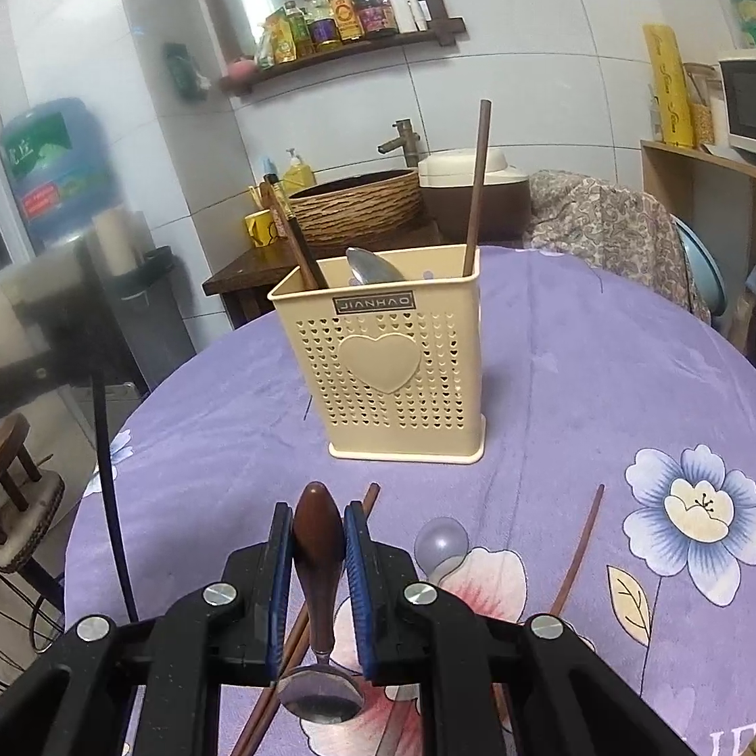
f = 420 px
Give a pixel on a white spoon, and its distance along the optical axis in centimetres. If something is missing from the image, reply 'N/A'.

(442, 541), 24.4 centimeters

